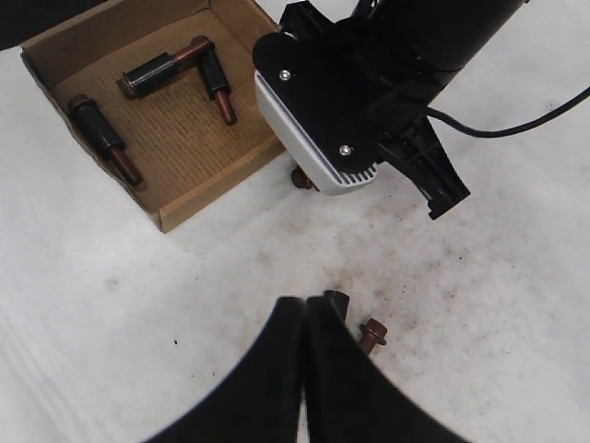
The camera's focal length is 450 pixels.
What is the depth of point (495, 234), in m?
0.364
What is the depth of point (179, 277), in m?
0.304
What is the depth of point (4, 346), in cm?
27.0
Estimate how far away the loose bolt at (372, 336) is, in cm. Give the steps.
Physical span ≈ 1.5 cm
Endpoints: (361, 336), (384, 336)
Span in the image = 384 - 361 = 23 px
Depth = focal length · physical span / span in the image = 450 · 1.5 / 23 = 29.3 cm
